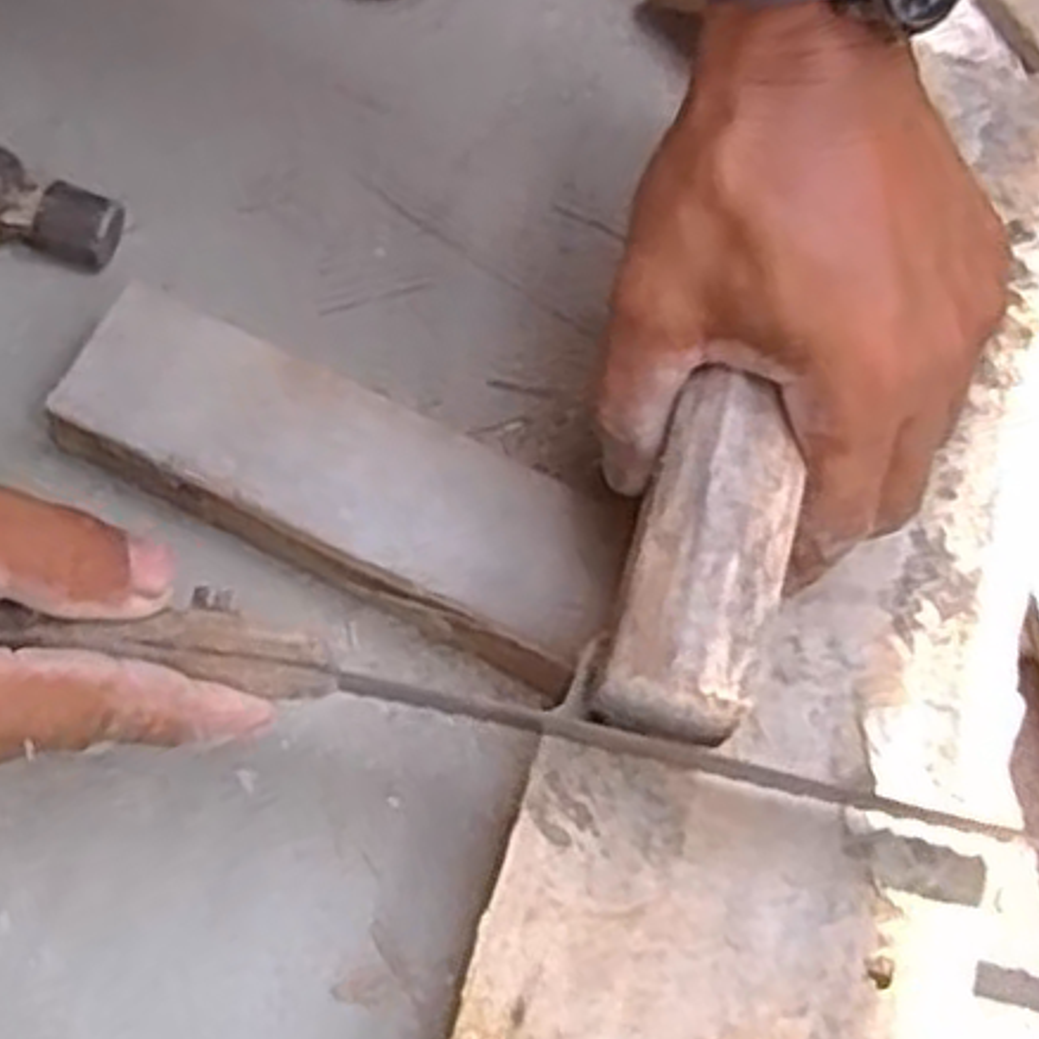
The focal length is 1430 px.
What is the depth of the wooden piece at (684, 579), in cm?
36.0
